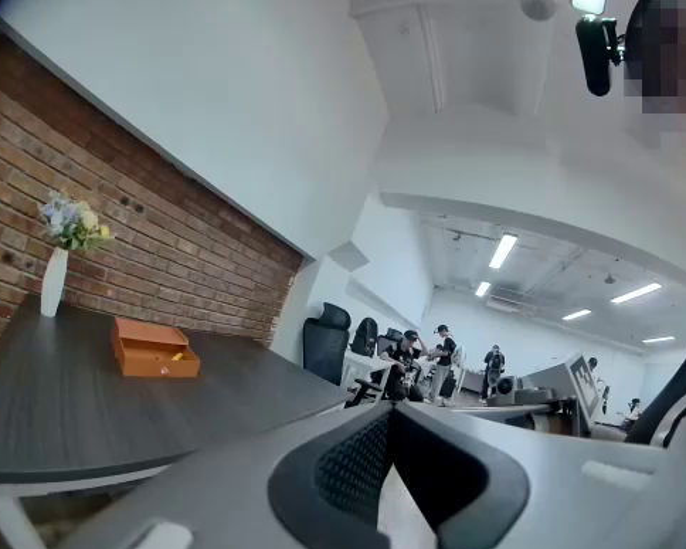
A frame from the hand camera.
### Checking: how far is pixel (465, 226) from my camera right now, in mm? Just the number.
3217

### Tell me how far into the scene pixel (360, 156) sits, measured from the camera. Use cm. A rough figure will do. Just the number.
179

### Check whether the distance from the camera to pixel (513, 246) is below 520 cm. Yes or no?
yes

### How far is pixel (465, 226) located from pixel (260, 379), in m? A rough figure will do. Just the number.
3.62

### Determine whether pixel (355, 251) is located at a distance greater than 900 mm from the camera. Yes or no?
yes

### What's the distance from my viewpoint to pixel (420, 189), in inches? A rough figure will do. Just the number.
62

